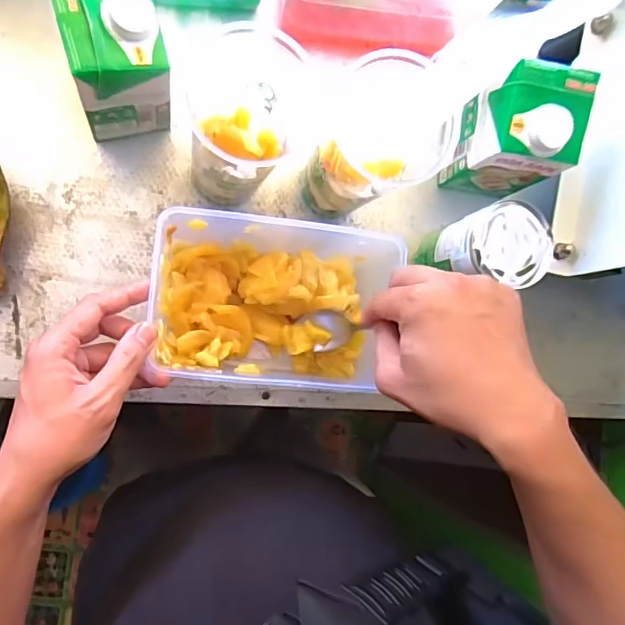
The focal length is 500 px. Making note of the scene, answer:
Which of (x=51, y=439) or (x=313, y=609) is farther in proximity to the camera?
(x=51, y=439)

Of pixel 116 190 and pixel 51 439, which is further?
pixel 116 190

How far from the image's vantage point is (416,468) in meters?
1.13

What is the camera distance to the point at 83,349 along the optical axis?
0.36m

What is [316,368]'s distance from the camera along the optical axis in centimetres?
48.4

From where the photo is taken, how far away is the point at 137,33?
14.39 inches

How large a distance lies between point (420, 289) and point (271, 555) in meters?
0.20

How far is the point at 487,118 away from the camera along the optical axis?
0.48 metres

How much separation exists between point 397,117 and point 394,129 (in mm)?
11

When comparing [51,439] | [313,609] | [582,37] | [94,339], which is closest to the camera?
[313,609]

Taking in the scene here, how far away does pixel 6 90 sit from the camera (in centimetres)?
44.1

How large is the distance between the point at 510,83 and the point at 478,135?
0.159 ft

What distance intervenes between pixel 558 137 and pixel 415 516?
0.91 meters

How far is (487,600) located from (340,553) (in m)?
0.17

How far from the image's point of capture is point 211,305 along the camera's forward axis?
447mm

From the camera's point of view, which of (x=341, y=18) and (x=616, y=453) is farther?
(x=616, y=453)

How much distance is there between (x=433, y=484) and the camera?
1089 mm

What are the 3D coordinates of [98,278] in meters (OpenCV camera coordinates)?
(-0.196, -0.030, 0.441)

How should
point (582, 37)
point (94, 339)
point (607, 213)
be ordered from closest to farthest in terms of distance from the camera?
point (94, 339) → point (607, 213) → point (582, 37)

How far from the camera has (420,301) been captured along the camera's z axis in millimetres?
316

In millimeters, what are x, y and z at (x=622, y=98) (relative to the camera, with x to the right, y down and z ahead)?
(267, -185, 498)

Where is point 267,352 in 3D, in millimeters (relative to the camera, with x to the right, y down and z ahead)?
(-46, 41, 483)

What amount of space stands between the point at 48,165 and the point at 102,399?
25.6 cm
